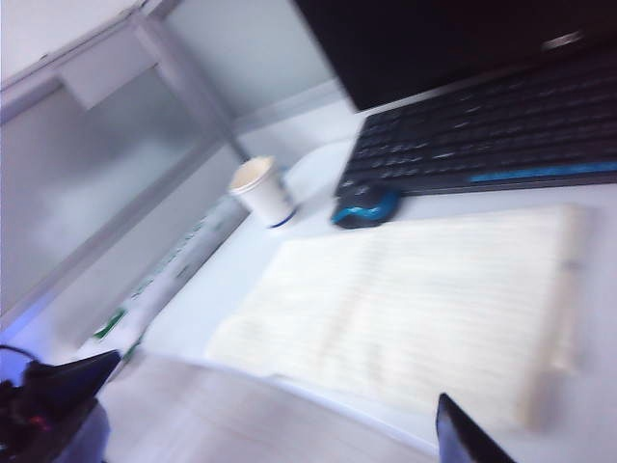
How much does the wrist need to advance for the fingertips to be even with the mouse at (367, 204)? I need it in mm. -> 386 mm
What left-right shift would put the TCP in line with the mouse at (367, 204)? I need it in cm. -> right 6.3 cm
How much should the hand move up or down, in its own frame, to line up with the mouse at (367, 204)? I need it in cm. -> down 15.8 cm
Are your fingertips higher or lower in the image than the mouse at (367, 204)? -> lower
